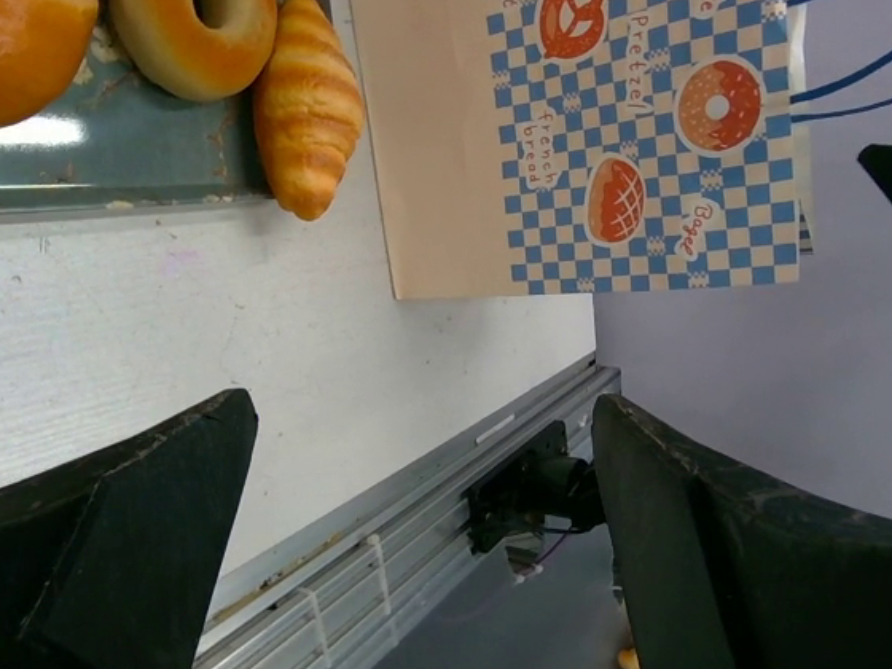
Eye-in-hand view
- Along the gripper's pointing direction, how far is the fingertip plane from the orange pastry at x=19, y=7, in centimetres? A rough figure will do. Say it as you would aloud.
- Fifteen centimetres.
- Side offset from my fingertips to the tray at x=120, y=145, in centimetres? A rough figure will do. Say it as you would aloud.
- Sixteen centimetres left.
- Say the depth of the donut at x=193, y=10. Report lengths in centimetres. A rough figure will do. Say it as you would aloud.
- Thirty centimetres.
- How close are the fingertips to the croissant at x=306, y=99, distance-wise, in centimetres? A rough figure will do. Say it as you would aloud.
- Twenty-six centimetres.
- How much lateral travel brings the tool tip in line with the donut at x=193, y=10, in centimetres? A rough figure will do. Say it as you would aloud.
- Twelve centimetres left.
